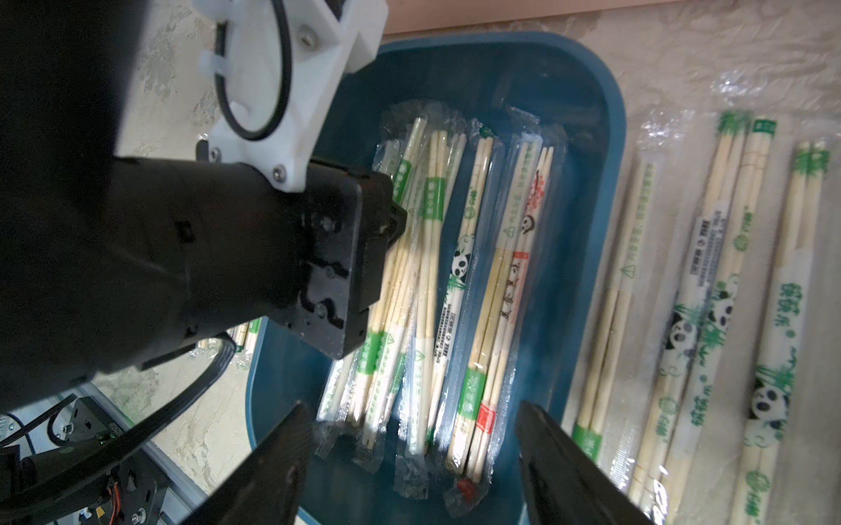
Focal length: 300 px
To line up with the dark teal storage box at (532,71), the gripper must shift right.
Ignoring sideways offset, the dark teal storage box is ahead of the fingertips along the tool axis by 109 millimeters.
